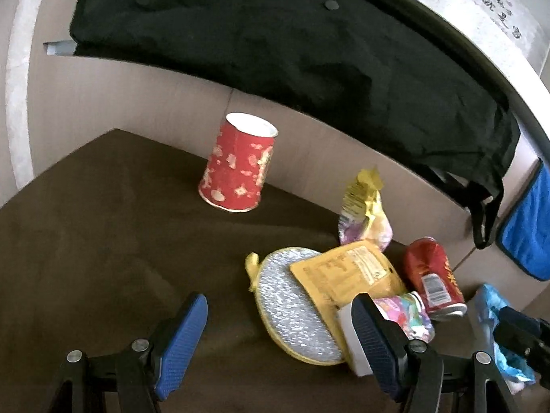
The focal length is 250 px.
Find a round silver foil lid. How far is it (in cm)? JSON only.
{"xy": [294, 312], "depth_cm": 16.5}
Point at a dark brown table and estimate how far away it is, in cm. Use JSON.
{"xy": [77, 239], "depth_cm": 14.6}
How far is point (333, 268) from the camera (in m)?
0.209
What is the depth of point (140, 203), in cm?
20.2
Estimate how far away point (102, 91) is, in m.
0.258
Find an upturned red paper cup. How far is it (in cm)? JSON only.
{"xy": [237, 167], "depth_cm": 21.4}
